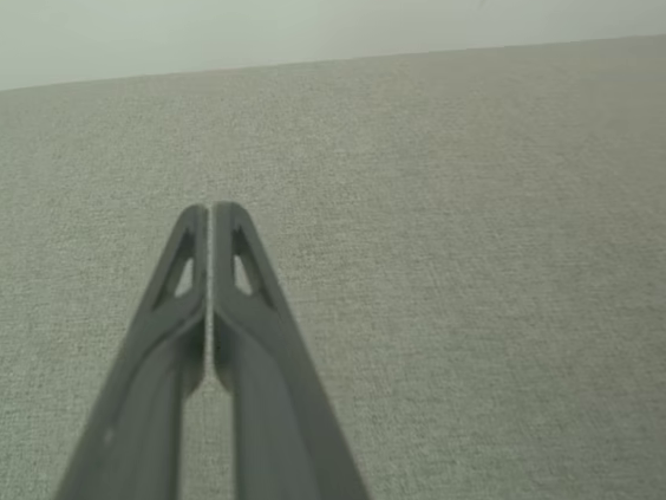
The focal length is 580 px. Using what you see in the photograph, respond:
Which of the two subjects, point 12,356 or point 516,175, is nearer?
point 12,356

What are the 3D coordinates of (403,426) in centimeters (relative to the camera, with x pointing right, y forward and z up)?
(2.4, 22.0, -6.2)

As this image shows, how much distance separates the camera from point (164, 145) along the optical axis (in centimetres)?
35.1

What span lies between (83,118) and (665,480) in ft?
1.26

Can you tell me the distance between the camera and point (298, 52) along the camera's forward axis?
0.66m

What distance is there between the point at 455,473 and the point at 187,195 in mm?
185

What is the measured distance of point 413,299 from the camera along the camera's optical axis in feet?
0.85

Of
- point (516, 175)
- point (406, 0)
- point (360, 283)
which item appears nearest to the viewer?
point (360, 283)

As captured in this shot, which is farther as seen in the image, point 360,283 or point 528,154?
point 528,154

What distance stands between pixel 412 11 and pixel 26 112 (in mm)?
436

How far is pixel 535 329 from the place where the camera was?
0.25 m

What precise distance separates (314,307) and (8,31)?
0.55 m

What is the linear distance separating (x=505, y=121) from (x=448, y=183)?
8.6 centimetres

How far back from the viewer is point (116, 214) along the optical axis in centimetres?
29.5

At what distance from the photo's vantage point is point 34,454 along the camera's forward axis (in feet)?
0.66

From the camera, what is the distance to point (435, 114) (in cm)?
38.4

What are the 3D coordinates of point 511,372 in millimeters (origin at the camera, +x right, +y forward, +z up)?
(65, 238, -45)

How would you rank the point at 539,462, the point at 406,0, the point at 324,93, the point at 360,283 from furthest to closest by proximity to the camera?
the point at 406,0 > the point at 324,93 > the point at 360,283 > the point at 539,462

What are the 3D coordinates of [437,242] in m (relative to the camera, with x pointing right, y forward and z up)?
(0.047, 0.286, 0.004)

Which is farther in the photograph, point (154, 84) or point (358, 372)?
point (154, 84)

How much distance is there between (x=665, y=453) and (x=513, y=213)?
4.80 inches

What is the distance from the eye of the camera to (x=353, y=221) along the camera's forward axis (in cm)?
29.6

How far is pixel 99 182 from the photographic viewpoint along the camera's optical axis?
31.9cm
